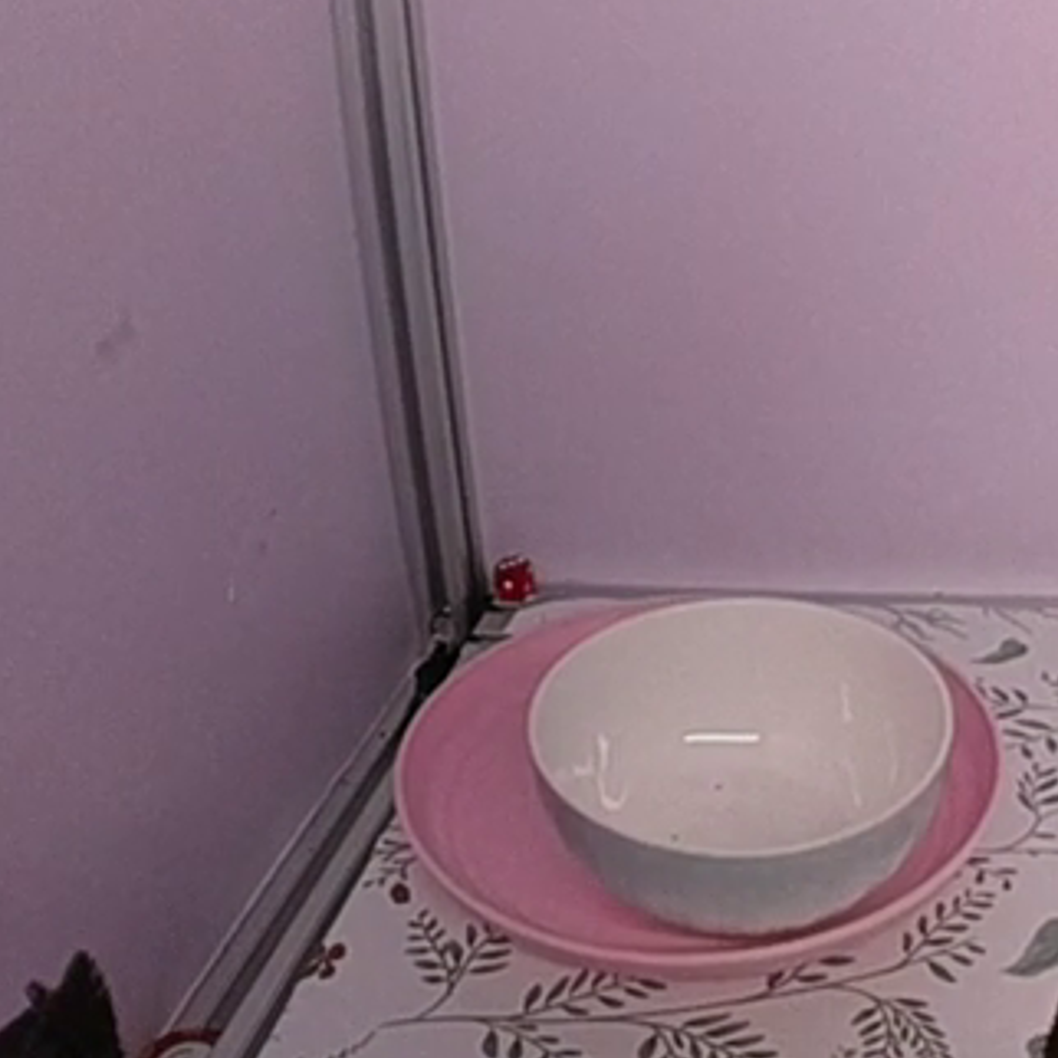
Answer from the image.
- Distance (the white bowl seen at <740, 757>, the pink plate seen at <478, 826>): 8.4 cm
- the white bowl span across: 10.9 cm
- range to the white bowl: 33.3 cm
